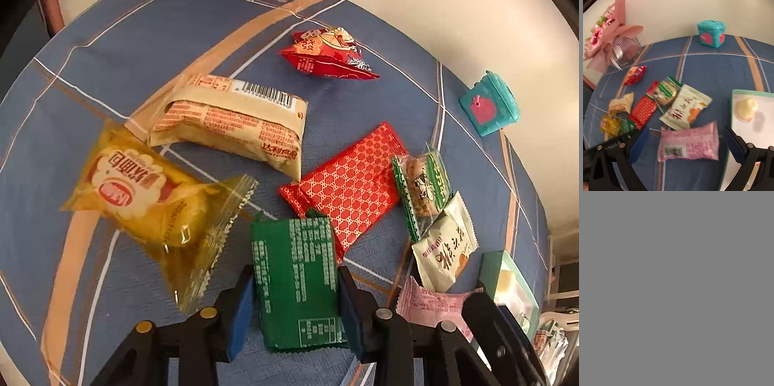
The pink pack @ (688, 144) is at a depth of 12 cm.
Of the spot at (700, 29) and the bun @ (746, 110), the more distant from the viewpoint is the spot at (700, 29).
The spot at (668, 26) has a depth from the camera of 33 cm.
The range from the camera to the spot at (647, 129) is 10 cm.
The spot at (704, 80) lies at roughly 21 cm from the camera.
In this image, the depth of the spot at (652, 29) is roughly 34 cm.
The estimated depth of the spot at (693, 116) from the camera is 16 cm.
